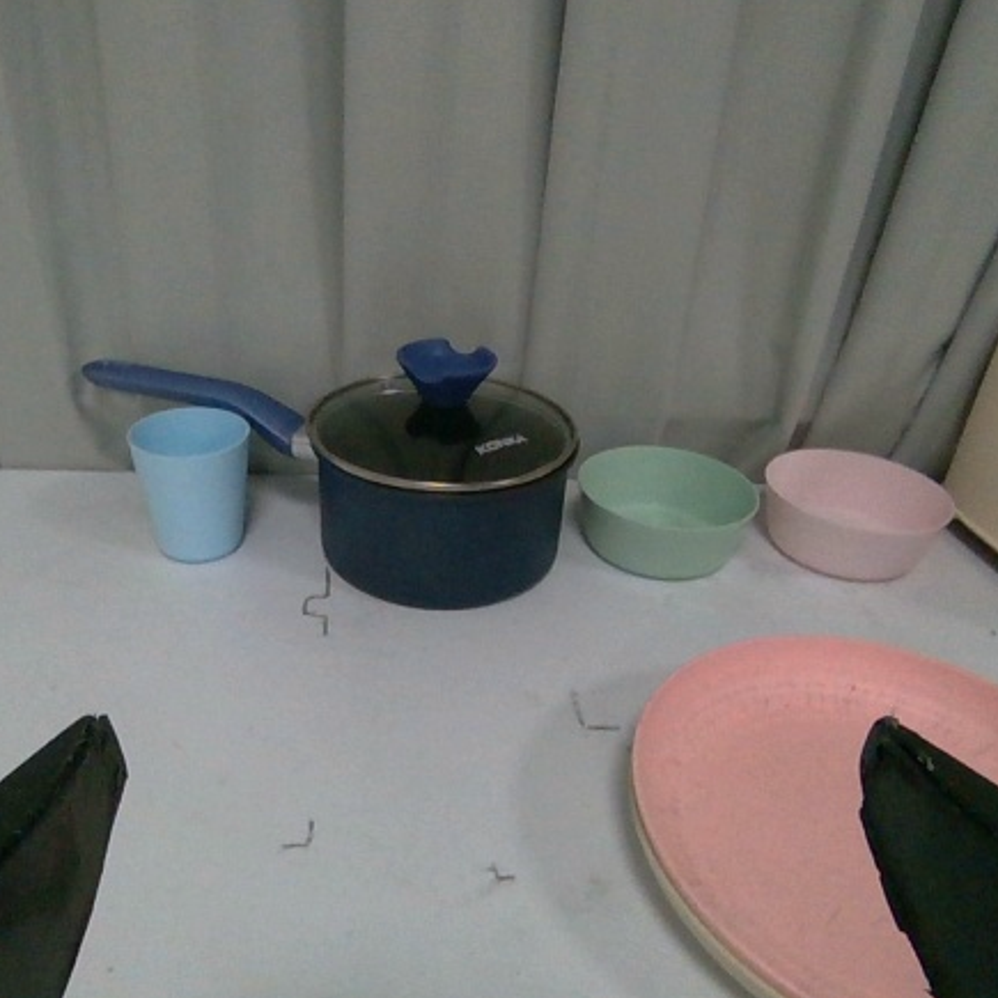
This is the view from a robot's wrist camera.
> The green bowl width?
115 millimetres.
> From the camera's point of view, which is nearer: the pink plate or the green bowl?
The pink plate.
